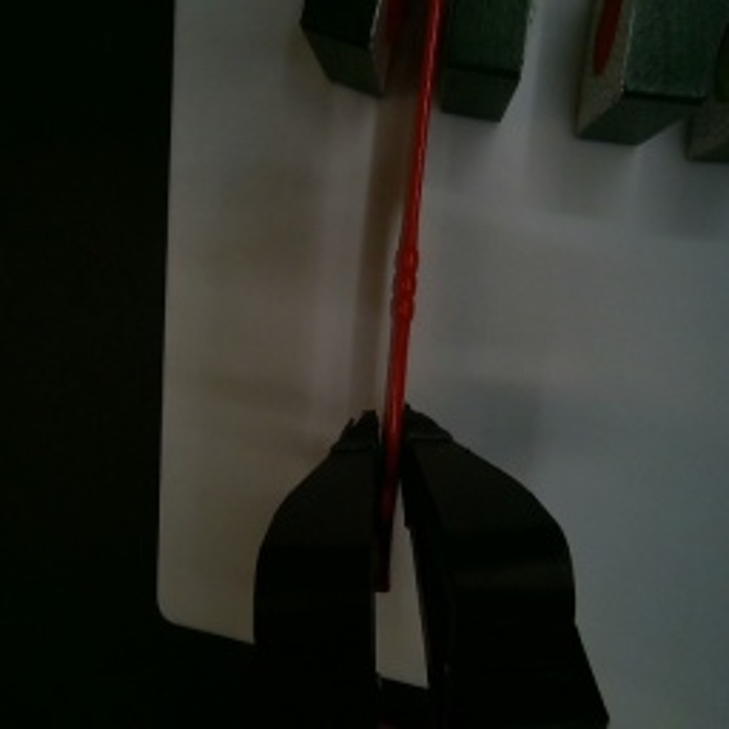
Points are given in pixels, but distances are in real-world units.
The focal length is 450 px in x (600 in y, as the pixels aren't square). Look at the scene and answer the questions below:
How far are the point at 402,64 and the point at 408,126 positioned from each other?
0.01m

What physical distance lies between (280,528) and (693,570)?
158 millimetres

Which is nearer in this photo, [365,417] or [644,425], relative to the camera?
[365,417]

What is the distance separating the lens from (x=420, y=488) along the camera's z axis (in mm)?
97

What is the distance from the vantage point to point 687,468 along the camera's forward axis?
0.506 ft

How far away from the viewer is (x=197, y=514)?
7.11 inches

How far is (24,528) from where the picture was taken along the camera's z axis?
0.19 metres

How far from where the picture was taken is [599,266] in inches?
5.95

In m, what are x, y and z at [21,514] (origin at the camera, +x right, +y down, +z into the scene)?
(-0.151, 0.048, 0.192)

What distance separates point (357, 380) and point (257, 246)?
2.08 inches

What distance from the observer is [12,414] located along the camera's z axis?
187 mm

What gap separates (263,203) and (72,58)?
0.280ft

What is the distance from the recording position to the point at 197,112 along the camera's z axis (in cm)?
16.4

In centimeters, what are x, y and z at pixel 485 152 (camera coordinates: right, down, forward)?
(4.0, -5.4, 15.0)

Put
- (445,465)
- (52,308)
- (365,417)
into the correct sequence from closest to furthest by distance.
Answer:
(445,465), (365,417), (52,308)

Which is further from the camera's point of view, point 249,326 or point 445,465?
point 249,326

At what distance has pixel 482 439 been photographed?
16.1 cm

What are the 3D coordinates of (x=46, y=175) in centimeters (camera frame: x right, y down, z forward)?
(-12.7, -5.6, 17.5)

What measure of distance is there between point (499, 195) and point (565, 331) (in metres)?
0.04

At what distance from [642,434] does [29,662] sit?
0.27 metres

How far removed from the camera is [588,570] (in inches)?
6.36

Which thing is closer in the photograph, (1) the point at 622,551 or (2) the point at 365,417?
(2) the point at 365,417

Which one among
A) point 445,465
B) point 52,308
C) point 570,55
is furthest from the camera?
point 52,308
